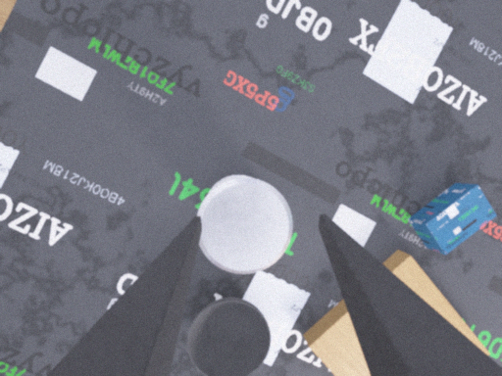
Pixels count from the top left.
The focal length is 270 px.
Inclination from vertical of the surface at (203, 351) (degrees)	33
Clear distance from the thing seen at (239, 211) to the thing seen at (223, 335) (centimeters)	5.6
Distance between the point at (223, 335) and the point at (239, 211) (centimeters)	19.5
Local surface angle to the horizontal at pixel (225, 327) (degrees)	0
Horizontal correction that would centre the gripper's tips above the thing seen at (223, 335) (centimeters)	15.4
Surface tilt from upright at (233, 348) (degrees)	48
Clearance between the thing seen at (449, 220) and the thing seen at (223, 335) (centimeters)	20.5
